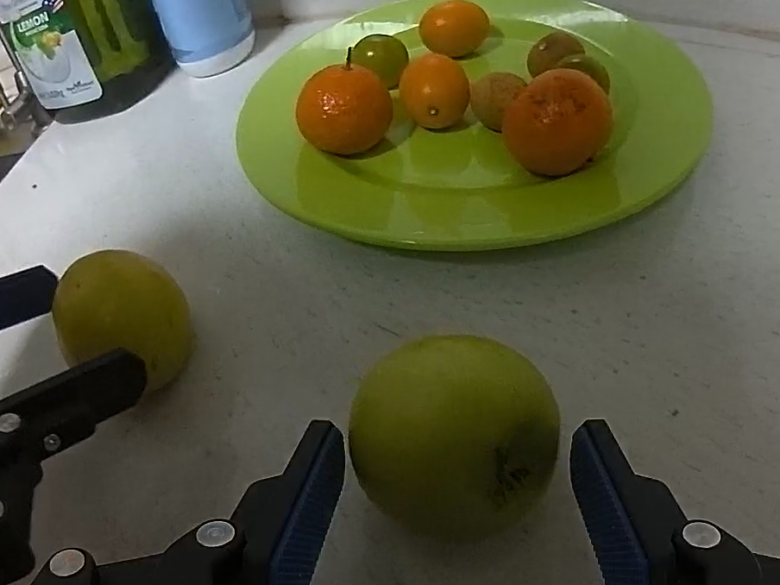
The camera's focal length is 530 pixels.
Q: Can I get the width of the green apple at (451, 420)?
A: 45 millimeters
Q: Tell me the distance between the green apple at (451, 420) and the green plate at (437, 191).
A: 119 millimeters
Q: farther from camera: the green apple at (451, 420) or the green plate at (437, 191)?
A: the green plate
